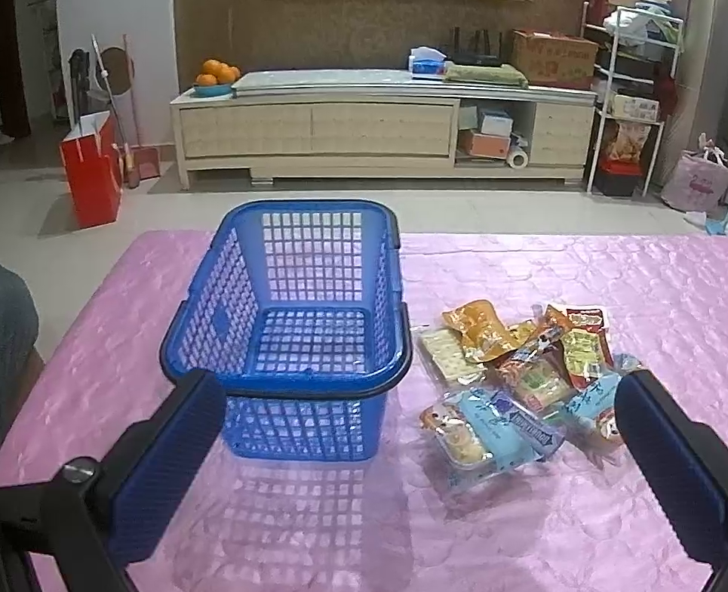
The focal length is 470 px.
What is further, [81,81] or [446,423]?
[81,81]

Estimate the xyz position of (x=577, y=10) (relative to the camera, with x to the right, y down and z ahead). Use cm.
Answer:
(96.0, -128.8, 165.1)

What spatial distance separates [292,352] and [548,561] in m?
0.330

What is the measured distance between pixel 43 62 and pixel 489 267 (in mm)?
3526

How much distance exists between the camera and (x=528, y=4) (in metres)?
1.659

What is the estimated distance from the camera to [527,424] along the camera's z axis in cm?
38.7

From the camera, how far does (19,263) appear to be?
1.412m

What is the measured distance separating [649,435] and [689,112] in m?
2.112

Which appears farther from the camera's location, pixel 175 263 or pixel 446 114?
pixel 446 114

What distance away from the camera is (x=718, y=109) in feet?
4.889

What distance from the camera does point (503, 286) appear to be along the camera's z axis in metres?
0.588

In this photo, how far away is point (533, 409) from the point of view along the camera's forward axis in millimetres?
412

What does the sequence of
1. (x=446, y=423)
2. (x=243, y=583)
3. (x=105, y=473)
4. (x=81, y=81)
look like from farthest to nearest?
(x=81, y=81)
(x=446, y=423)
(x=243, y=583)
(x=105, y=473)

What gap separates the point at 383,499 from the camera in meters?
0.358

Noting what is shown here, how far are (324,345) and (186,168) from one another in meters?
1.574

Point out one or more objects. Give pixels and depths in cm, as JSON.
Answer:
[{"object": "table", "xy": [713, 303], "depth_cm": 52.9}, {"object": "basket", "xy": [290, 325], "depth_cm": 53.2}, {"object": "snacks", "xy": [524, 378], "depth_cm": 44.0}]

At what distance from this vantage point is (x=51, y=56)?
2456mm

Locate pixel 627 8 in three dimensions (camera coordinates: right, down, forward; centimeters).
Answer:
(101.1, -109.9, 132.3)
